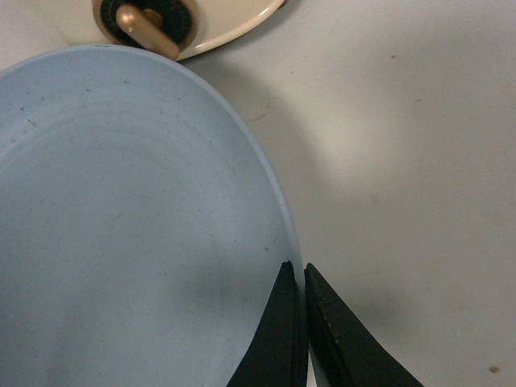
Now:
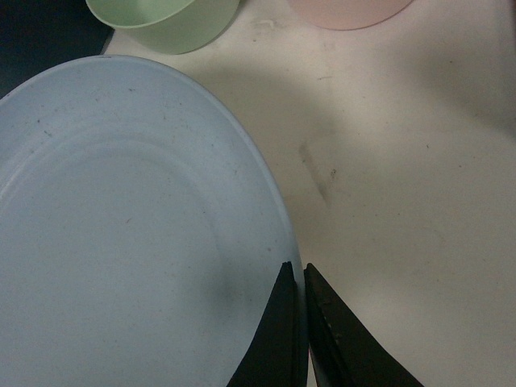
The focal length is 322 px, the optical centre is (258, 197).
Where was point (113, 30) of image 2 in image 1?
out of view
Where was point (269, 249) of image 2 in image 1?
moved
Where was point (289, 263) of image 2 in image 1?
on the gripper
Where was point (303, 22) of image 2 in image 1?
out of view
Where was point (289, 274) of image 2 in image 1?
on the gripper
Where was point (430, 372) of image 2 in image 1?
out of view
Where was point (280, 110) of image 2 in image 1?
out of view
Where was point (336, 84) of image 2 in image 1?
out of view
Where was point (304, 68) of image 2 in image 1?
out of view
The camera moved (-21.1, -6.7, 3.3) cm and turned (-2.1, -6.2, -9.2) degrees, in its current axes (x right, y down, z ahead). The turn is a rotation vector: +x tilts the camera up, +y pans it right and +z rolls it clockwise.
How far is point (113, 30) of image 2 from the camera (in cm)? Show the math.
Same point in image 1: out of view, so can't triangulate
Depth by eye ≈ 27.1 cm
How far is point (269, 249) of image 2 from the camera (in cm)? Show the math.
Same point in image 1: it moved, so can't triangulate
Depth by eye ≈ 11.3 cm
